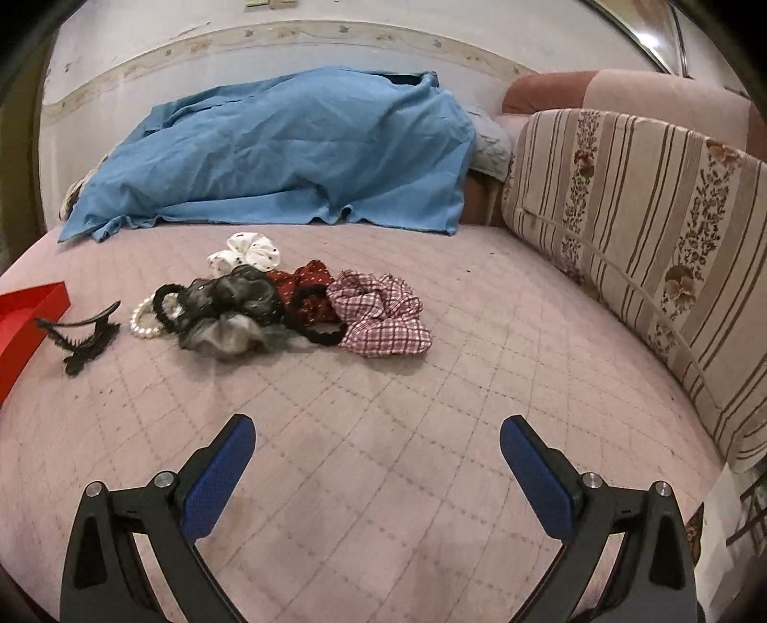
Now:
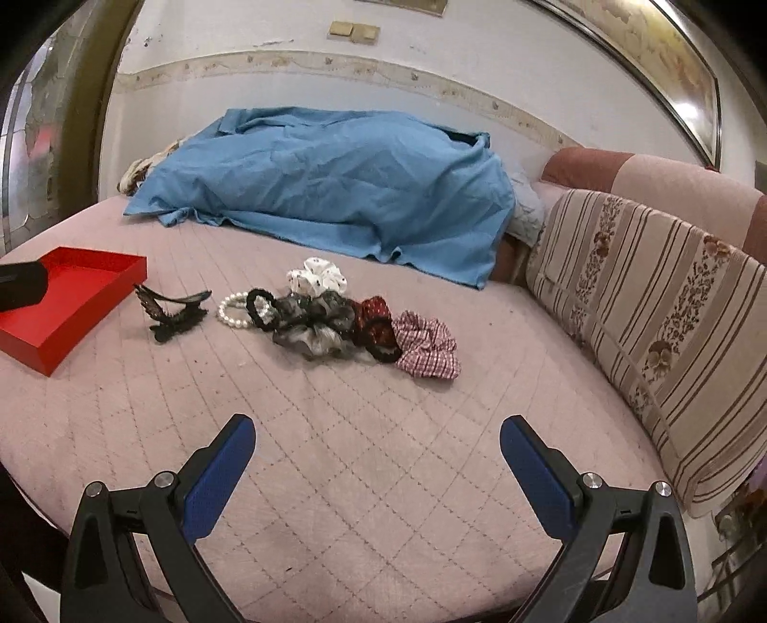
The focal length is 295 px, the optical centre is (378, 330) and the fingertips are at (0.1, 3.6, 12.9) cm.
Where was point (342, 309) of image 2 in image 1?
[254, 287]
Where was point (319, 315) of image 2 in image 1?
[228, 300]
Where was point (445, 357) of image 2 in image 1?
[406, 325]
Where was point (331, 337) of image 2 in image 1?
[244, 326]
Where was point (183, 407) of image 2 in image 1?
[83, 455]
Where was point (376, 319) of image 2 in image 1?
[306, 290]
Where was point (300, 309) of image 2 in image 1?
[205, 298]
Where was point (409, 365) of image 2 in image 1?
[357, 344]
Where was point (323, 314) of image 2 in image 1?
[231, 299]
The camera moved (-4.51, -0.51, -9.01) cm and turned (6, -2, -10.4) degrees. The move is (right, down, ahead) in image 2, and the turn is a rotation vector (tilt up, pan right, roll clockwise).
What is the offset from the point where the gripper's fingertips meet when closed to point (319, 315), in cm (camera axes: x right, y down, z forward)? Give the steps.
Same point in image 1: (228, 300)
Lens distortion: too large to triangulate
Estimated depth ≈ 30.3 cm
Right of the camera ≈ -6.2 cm
Down from the camera ≈ -1.6 cm
From the fingertips = (right, down, depth) − fingertips = (-6.2, -1.6, 30.3) − (0.1, 3.6, 12.9) = (-6.3, -5.2, 17.4) cm
If I closed now, would that point be between the fingertips? no
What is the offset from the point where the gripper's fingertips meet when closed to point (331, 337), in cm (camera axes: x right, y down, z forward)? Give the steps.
Same point in image 1: (244, 326)
Lens distortion: too large to triangulate
Estimated depth ≈ 29.7 cm
Right of the camera = (x − centre x) × depth ÷ focal length = (331 − 378) × 29.7 ÷ 295 = -4.7 cm
Down from the camera = (y − centre y) × depth ÷ focal length = (337 − 330) × 29.7 ÷ 295 = 0.7 cm
From the fingertips = (right, down, depth) − fingertips = (-4.7, 0.7, 29.7) − (0.1, 3.6, 12.9) = (-4.8, -2.9, 16.8) cm
If I closed now, would that point be between the fingertips? no
